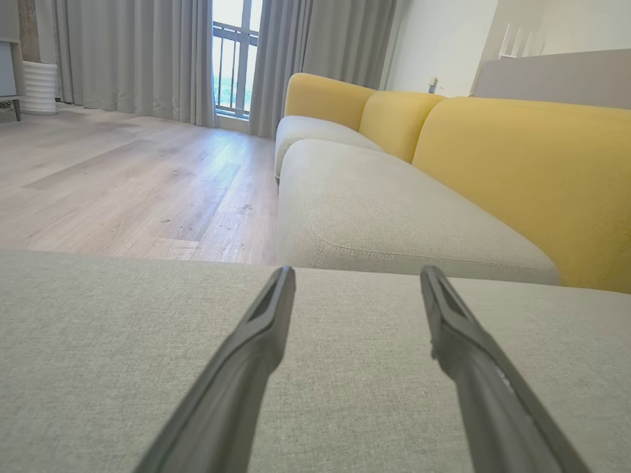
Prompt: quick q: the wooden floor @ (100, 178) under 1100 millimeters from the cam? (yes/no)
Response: no

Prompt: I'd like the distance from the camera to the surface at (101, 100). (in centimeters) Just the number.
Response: 320.7

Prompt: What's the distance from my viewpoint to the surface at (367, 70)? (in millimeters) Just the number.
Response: 3332

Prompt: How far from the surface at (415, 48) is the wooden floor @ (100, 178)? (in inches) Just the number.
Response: 92.0

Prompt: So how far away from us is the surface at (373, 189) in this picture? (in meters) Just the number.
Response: 0.761

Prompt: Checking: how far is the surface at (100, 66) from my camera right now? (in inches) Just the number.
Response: 122.2

